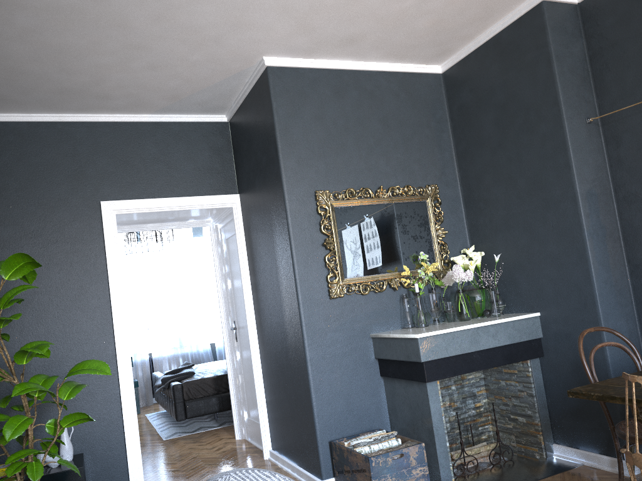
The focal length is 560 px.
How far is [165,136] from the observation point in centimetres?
473

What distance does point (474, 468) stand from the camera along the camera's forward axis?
12.1 ft

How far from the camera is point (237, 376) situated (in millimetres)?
5536

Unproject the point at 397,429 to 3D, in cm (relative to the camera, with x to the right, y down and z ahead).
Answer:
(53, 124, 384)

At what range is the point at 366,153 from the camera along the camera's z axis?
4.15m

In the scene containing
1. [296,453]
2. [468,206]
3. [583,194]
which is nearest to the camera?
[583,194]

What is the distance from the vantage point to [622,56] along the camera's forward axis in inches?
134

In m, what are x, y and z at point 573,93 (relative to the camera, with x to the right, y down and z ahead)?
(1.60, -0.99, 3.53)

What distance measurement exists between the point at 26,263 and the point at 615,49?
3.73m

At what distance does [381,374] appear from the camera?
393 cm

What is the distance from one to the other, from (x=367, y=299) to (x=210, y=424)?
11.1 ft

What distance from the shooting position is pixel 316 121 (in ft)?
13.2

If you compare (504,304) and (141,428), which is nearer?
(504,304)

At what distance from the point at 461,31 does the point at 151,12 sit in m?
2.11

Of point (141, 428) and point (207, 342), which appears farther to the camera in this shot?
point (207, 342)

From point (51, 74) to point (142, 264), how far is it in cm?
586

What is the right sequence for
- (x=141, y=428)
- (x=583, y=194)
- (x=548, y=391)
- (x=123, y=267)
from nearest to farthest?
(x=583, y=194) → (x=548, y=391) → (x=141, y=428) → (x=123, y=267)

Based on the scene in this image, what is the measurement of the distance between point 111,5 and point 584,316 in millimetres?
3313

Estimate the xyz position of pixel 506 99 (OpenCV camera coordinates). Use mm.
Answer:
(1303, -1053, 3897)

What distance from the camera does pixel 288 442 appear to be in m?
4.27

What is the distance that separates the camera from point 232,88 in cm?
438

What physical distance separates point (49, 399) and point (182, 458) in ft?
4.81

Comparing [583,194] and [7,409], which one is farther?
[7,409]
